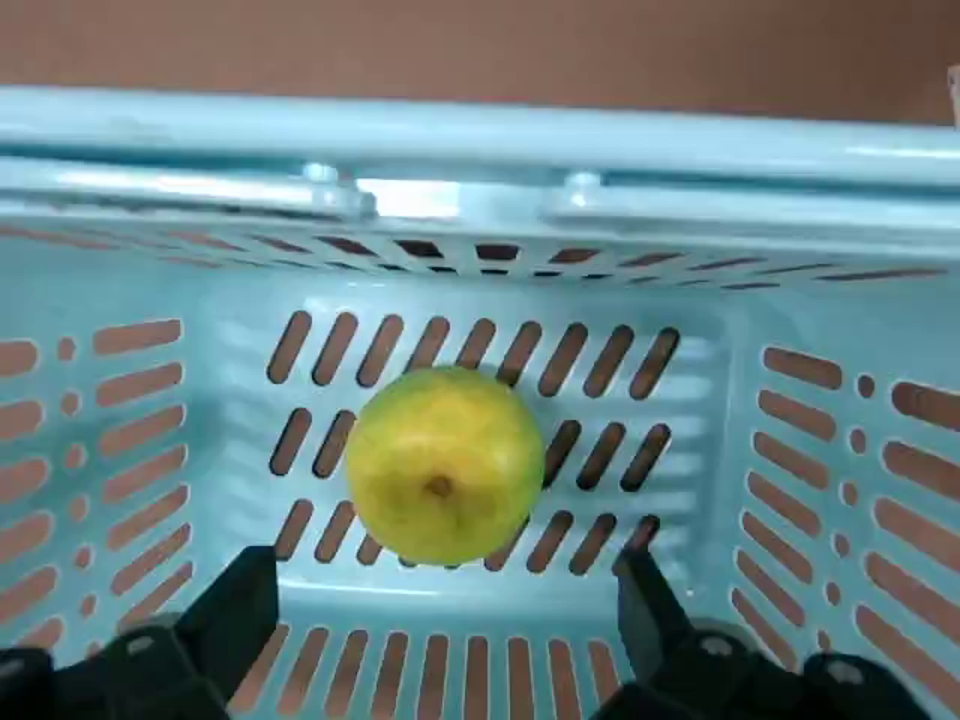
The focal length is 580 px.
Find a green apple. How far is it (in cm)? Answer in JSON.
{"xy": [447, 464], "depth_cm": 21.8}
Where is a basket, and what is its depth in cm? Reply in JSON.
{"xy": [600, 126], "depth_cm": 9.1}
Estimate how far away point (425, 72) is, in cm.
25.7
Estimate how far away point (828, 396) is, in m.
0.212
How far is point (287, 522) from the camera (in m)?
0.295
